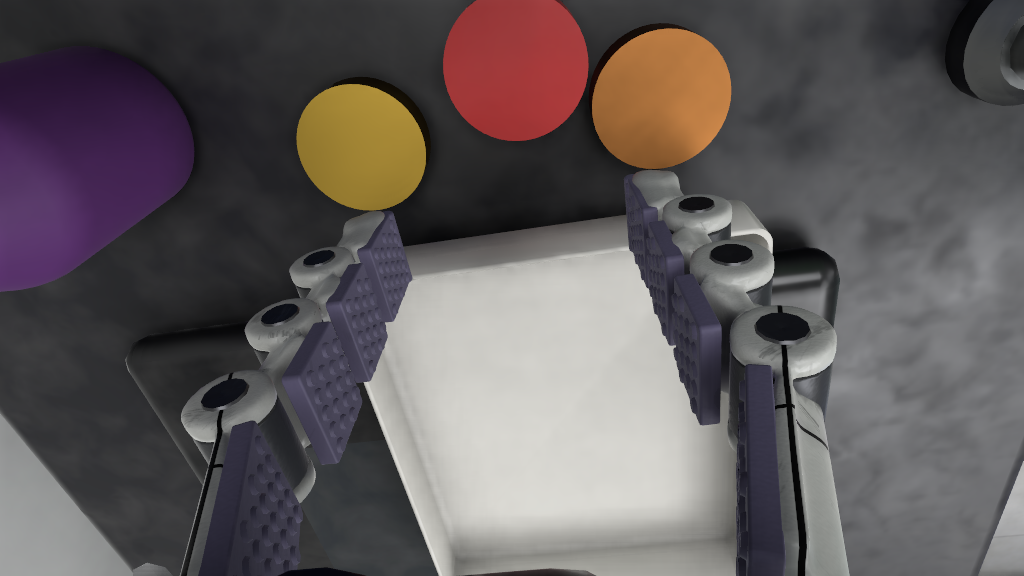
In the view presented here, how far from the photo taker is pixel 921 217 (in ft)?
1.140

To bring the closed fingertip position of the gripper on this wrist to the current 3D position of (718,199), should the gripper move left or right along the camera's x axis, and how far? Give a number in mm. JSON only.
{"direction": "right", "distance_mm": 47}

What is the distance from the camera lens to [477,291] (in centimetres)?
33.7

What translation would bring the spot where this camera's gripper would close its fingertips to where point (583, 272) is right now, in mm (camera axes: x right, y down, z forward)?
(41, -1, 180)

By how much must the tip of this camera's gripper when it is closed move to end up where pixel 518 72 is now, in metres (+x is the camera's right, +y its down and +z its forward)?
(0.003, -0.096, 0.132)

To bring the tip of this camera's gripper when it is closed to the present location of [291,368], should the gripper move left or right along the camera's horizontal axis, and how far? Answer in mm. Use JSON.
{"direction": "left", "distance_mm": 39}

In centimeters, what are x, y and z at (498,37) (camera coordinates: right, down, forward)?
(-0.6, -11.8, 27.4)

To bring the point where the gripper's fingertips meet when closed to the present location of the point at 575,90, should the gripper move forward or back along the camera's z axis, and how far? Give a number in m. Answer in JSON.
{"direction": "forward", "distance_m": 0.136}

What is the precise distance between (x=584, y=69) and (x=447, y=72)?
0.066m

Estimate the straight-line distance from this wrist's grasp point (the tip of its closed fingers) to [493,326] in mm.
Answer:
203

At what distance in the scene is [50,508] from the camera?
1.029m

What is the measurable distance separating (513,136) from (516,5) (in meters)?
0.061

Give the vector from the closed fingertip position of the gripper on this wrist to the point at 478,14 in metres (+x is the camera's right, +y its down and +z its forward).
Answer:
(-0.015, -0.118, 0.120)

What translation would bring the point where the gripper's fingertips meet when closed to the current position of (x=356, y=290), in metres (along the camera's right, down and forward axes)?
(-0.035, 0.008, -0.019)

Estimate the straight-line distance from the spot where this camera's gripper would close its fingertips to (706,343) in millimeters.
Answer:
65

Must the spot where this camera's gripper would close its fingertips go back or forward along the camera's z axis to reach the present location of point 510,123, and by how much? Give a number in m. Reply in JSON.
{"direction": "forward", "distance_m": 0.145}

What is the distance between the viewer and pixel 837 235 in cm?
35.5

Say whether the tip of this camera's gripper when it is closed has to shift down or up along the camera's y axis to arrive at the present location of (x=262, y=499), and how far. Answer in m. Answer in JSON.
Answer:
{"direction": "down", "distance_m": 0.039}

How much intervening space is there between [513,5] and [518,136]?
6.1 centimetres

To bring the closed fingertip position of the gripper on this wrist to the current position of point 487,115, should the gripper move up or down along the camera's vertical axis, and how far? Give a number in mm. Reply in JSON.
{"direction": "up", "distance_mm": 79}
